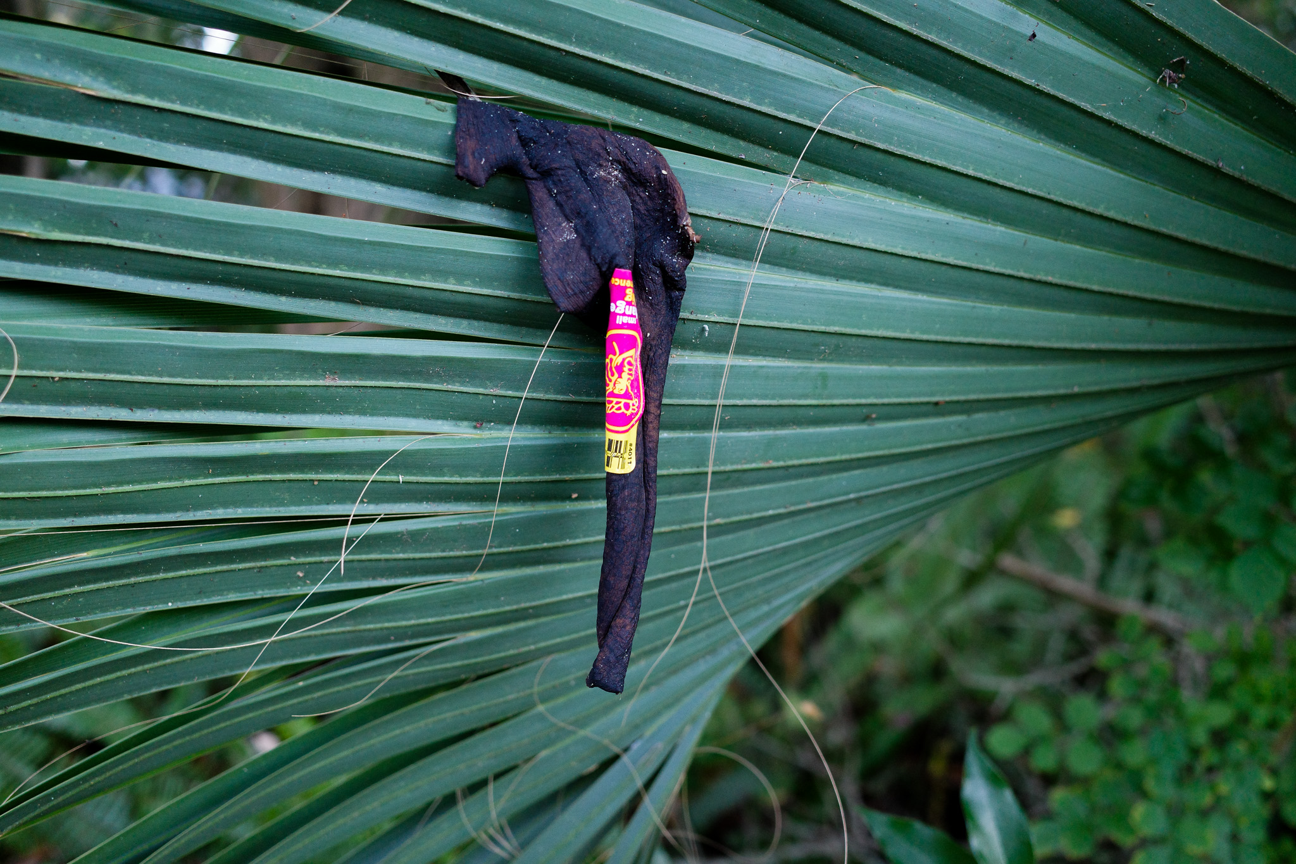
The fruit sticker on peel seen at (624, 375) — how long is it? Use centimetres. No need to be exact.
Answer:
6 cm
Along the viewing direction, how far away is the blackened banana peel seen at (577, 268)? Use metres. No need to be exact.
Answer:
0.22 m
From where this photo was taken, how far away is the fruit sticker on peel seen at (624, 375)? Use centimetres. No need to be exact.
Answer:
22 cm
